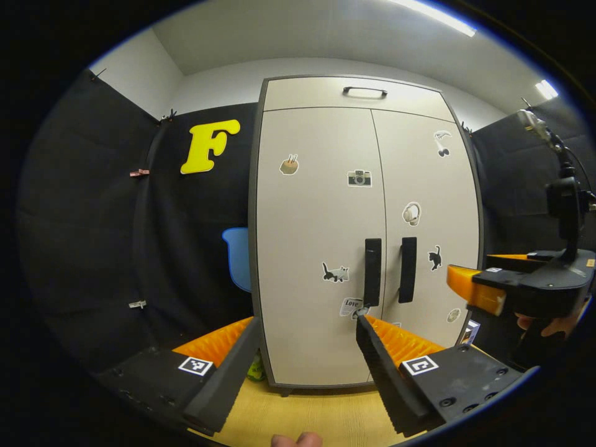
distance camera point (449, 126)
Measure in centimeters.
35.5
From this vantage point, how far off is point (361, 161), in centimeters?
37.8
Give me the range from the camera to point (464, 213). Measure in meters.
0.338
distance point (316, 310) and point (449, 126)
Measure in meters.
0.622
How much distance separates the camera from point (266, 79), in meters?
0.432
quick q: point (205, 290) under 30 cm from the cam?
Nope
